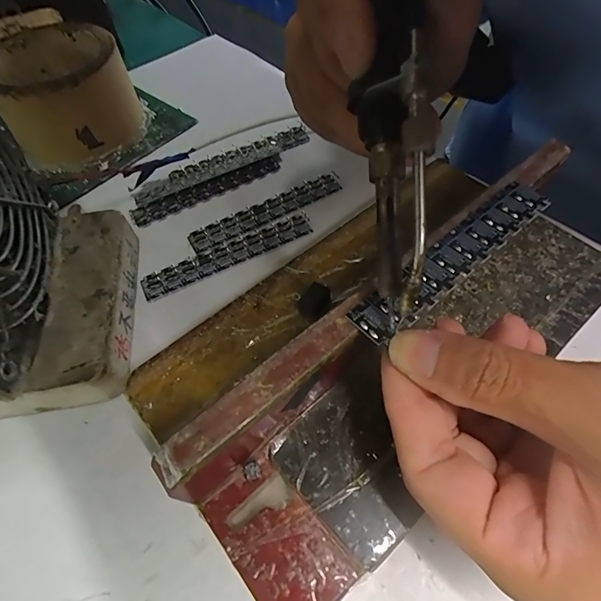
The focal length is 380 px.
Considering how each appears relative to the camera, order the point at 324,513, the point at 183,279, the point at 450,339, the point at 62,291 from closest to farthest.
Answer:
the point at 450,339 < the point at 324,513 < the point at 62,291 < the point at 183,279

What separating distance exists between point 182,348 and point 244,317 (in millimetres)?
34

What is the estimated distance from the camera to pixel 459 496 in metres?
0.110

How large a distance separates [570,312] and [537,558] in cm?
13.1

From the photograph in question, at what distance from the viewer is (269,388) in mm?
128

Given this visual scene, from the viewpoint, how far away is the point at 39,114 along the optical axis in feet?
0.811

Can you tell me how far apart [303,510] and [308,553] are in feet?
0.046

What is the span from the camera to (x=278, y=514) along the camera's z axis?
14.7 centimetres

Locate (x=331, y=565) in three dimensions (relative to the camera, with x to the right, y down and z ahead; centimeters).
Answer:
(1.1, 9.6, 13.8)

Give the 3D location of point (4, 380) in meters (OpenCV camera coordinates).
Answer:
(-0.126, 0.034, 0.160)

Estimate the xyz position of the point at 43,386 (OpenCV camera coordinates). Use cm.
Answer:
(-11.4, 3.8, 16.8)

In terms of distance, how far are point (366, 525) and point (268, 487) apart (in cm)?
4.0

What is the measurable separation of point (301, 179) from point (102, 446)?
0.661ft

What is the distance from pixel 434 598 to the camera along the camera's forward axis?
0.141 metres

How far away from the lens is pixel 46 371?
0.171 metres

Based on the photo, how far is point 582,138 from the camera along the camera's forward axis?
23.4cm

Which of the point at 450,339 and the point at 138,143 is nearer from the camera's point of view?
the point at 450,339

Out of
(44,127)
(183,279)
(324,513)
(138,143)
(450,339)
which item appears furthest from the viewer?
(138,143)

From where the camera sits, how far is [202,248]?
0.238m

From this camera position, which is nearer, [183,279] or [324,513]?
[324,513]

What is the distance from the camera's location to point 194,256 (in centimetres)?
23.5

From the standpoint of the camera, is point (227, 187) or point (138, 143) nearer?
point (227, 187)
